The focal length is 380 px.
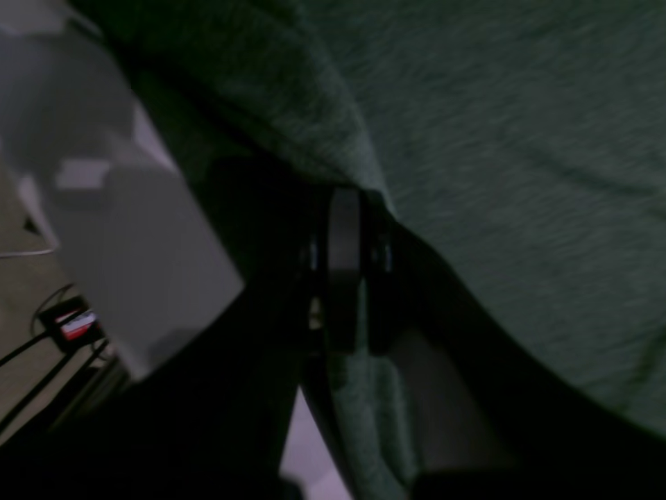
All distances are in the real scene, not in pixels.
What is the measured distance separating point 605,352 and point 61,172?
248 millimetres

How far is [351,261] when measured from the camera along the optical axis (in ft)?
0.29

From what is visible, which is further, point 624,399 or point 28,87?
point 624,399

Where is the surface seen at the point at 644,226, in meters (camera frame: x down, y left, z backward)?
(-0.011, -0.146, -0.169)

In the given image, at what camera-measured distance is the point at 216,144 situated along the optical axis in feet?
0.44

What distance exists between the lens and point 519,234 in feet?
0.54

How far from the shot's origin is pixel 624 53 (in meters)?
0.15

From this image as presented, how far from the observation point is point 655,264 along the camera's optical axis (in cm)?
17.5

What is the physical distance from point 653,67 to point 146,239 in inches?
8.55

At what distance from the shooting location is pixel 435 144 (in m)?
0.15

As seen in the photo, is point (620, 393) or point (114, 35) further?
point (620, 393)

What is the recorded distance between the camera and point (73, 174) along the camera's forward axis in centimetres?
13.1

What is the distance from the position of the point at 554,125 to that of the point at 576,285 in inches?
2.93

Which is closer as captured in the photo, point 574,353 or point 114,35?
point 114,35

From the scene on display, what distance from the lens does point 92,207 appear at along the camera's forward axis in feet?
0.44

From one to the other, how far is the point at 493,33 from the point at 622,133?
74mm

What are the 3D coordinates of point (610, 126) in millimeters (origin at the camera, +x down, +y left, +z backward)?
(-53, -120, -157)

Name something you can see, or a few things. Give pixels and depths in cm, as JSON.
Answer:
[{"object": "table", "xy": [118, 264], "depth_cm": 14.1}, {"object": "t-shirt", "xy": [534, 173], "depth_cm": 15.9}]
